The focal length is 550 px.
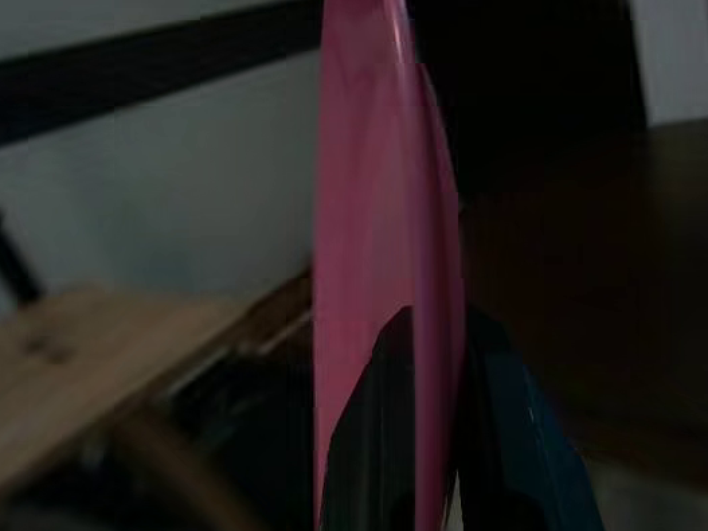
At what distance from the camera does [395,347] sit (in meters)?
0.083

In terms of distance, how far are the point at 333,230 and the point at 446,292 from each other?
0.435 feet

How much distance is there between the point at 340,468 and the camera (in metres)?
0.071

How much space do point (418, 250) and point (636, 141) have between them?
93.4 cm

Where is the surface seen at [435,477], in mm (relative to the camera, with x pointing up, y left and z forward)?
(-26, -10, 66)

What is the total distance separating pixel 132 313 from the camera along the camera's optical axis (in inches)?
32.17

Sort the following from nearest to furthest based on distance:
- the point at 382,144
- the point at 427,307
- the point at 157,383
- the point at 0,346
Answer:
1. the point at 427,307
2. the point at 382,144
3. the point at 157,383
4. the point at 0,346

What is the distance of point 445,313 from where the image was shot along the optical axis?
0.225ft

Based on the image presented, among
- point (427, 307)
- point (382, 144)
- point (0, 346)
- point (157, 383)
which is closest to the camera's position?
point (427, 307)

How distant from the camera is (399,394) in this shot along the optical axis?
74mm

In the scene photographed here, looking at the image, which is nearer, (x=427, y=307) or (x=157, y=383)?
(x=427, y=307)

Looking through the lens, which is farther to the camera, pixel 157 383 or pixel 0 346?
pixel 0 346

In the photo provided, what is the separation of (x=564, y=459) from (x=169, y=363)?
1.859 ft

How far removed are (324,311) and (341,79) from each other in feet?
0.282

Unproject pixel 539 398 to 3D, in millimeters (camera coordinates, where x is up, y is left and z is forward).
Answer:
(-18, -26, 75)

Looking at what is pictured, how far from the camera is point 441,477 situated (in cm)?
6.6

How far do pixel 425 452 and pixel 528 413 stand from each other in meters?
0.016

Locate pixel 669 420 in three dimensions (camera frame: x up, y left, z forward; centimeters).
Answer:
(-8.7, -17.8, 30.0)

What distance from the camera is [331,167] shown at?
0.193 meters

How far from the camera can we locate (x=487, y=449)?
0.069 metres

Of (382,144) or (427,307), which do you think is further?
(382,144)

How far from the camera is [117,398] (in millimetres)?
555
